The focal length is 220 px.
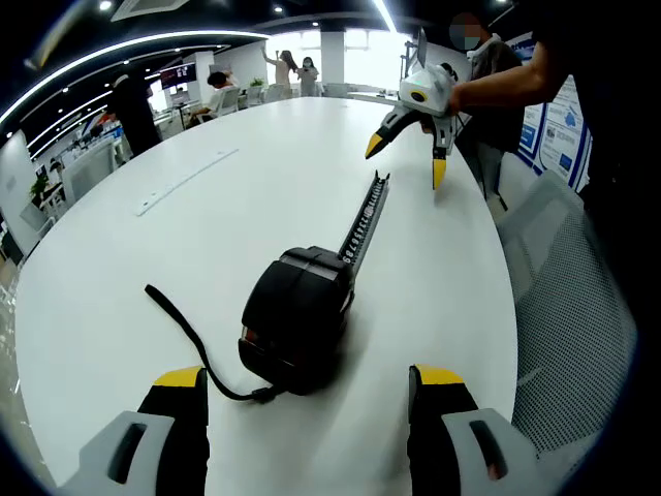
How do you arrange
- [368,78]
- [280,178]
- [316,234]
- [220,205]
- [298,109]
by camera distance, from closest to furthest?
[316,234] < [220,205] < [280,178] < [298,109] < [368,78]

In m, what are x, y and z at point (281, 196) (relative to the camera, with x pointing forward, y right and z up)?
(0.287, -0.051, 0.089)

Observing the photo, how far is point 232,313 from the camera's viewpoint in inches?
6.98

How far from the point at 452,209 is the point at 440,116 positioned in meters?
0.145

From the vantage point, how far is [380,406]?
13.0 cm

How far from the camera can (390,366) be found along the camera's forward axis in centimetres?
15.0

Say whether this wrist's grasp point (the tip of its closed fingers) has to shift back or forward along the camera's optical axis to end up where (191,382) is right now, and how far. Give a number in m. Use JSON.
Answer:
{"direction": "back", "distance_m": 0.040}

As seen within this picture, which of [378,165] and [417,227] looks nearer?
[417,227]

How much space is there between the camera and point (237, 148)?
42.3 centimetres

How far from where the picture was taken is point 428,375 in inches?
3.47

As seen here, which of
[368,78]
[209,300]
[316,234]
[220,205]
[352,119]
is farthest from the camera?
[368,78]

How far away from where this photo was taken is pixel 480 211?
291 mm

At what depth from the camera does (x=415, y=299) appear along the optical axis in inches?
7.42

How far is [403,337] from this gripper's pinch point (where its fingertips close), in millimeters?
83

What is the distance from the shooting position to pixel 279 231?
242 mm

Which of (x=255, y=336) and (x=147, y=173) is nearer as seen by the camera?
(x=255, y=336)

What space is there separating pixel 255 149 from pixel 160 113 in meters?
3.776

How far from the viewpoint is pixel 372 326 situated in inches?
6.80

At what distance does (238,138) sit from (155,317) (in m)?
0.478

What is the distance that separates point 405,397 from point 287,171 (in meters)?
0.345

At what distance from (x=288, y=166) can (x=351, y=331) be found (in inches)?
11.50

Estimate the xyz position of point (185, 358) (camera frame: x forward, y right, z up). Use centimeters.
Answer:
(14.7, -11.3, -8.1)

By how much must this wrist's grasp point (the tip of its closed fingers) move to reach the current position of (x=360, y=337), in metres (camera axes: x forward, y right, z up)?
(0.051, 0.030, -0.002)

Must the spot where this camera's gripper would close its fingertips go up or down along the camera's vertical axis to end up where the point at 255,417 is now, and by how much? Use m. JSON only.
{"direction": "down", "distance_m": 0.053}

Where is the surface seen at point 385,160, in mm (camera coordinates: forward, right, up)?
(379, 130, 196)

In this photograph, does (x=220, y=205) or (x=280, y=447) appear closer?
(x=280, y=447)

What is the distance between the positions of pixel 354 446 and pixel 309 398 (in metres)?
0.051
